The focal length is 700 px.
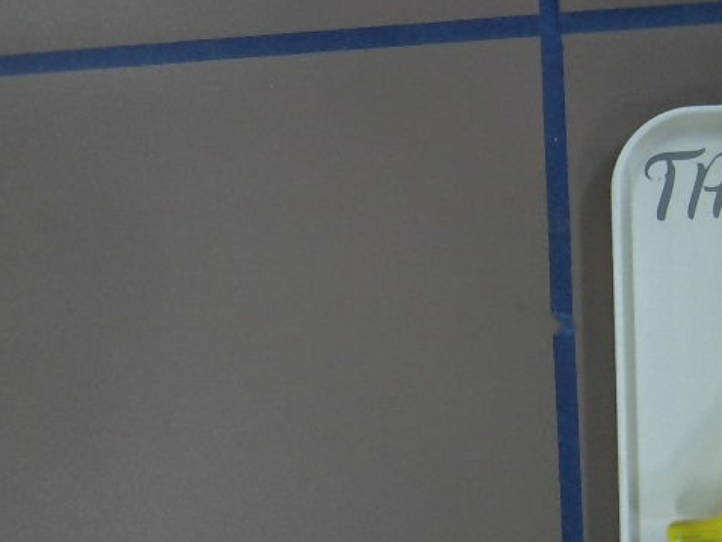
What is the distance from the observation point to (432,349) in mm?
329

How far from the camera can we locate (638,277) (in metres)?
0.317

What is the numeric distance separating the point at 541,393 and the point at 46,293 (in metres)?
0.243

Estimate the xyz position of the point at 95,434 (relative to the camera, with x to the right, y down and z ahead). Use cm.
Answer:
(-12.9, 8.0, 34.6)

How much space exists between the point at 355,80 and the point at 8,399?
0.230 meters

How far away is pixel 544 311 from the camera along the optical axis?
32.3 cm

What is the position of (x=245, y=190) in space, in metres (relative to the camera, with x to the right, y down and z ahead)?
(-0.055, -0.038, 0.335)

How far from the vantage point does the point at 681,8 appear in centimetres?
31.3

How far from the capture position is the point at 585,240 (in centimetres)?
32.0

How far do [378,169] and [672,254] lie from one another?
140 mm

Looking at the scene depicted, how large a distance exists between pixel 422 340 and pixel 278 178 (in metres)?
0.102

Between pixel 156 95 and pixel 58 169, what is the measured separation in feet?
0.198

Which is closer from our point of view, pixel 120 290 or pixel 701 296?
pixel 701 296

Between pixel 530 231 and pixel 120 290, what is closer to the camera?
pixel 530 231

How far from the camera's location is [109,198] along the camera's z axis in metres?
0.342

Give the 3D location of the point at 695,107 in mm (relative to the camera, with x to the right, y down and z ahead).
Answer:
(145, -71, 301)

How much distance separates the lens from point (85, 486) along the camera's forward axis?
1.141 feet

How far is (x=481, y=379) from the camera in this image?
0.327 metres

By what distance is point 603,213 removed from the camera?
0.319 m

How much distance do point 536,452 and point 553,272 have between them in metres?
0.084
